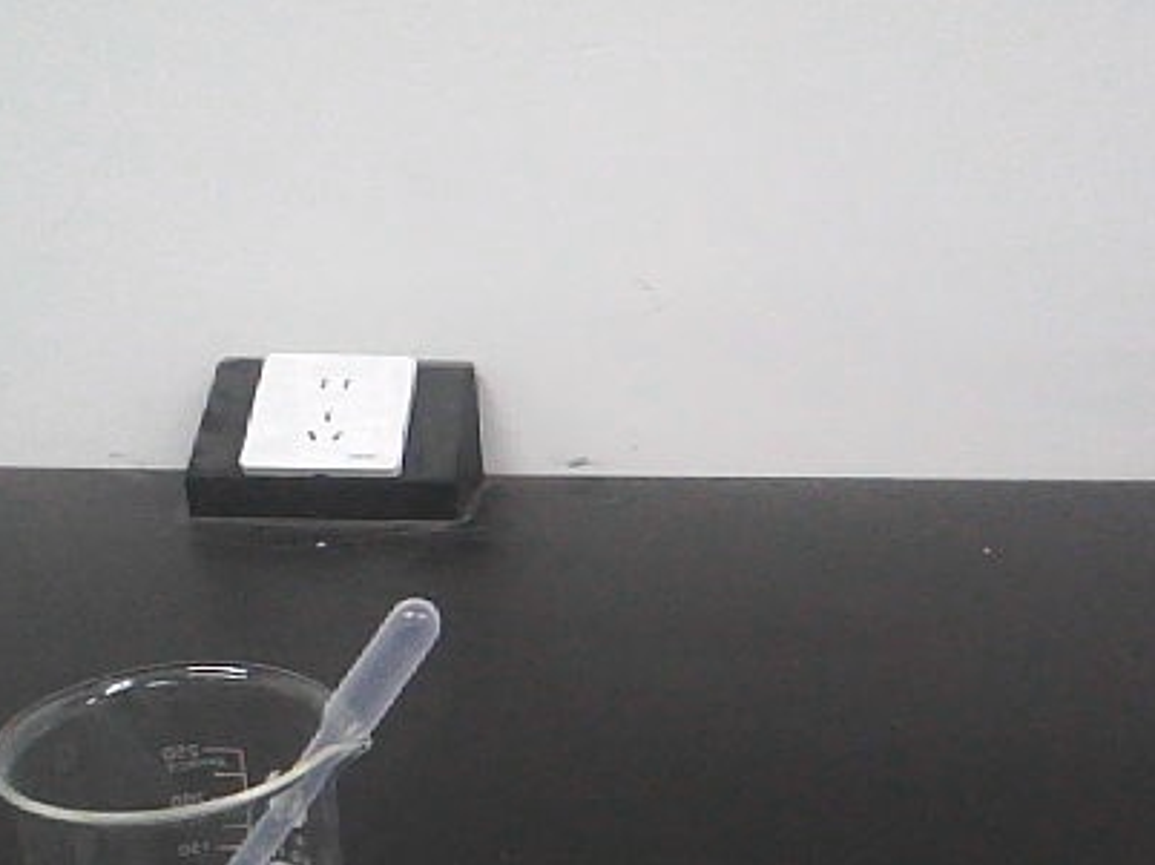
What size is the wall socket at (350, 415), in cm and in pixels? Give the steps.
Actual size ≈ 8.5 cm
Edge pixels: (250, 412), (407, 417)
Apparent size = √((407 - 250)² + (417 - 412)²) = 157 px
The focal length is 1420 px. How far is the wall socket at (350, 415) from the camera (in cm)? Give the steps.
Depth = focal length · actual size / apparent size = 1420 · 8.5 / 157 = 76.9 cm
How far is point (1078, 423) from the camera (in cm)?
82.7
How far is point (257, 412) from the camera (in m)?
0.78
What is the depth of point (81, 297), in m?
0.80
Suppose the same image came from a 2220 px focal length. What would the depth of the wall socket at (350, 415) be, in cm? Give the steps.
Depth = focal length · actual size / apparent size = 2220 · 8.5 / 157 = 120.2 cm
